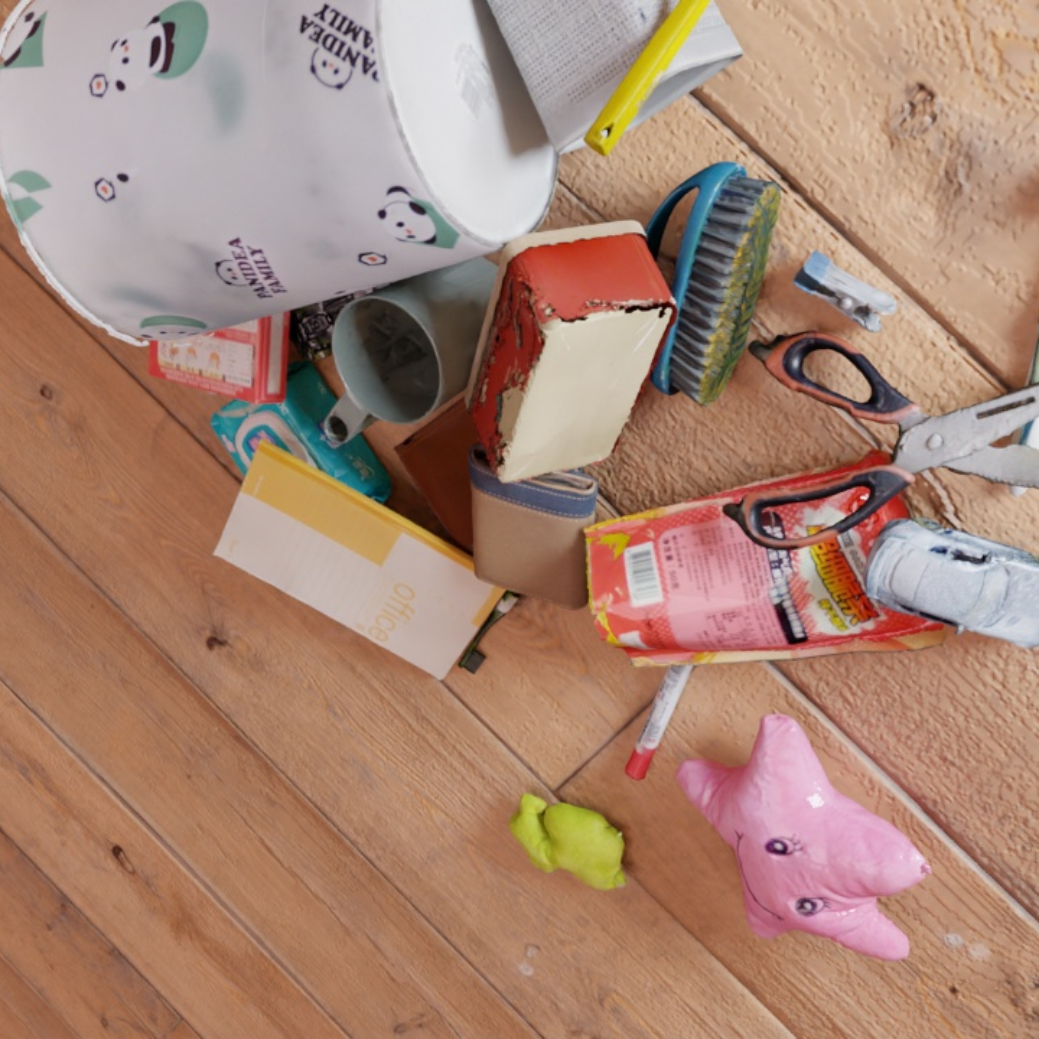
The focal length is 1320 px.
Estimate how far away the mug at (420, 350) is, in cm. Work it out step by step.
Edge pixels: (492, 261), (332, 444)
Physical span: about 15.7 cm
Span in the image = sqrt((492 - 332)^2 + (444 - 261)^2) = 243 px
Distance from the camera = focal length * physical span / span in the image = 1320 * 15.7 / 243 = 85.3 cm
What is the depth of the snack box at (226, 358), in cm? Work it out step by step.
Edge pixels: (148, 358), (289, 358)
Physical span: about 10.2 cm
Span in the image = 289 - 148 = 141 px
Distance from the camera = focal length * physical span / span in the image = 1320 * 10.2 / 141 = 95.5 cm
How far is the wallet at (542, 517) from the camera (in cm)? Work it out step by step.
Edge pixels: (572, 469), (572, 608)
Physical span: about 9.4 cm
Span in the image = 608 - 469 = 139 px
Distance from the camera = focal length * physical span / span in the image = 1320 * 9.4 / 139 = 89.3 cm
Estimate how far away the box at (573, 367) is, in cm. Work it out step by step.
Edge pixels: (605, 223), (537, 476)
Physical span: about 15.3 cm
Span in the image = sqrt((605 - 537)^2 + (476 - 223)^2) = 262 px
Distance from the camera = focal length * physical span / span in the image = 1320 * 15.3 / 262 = 77.1 cm
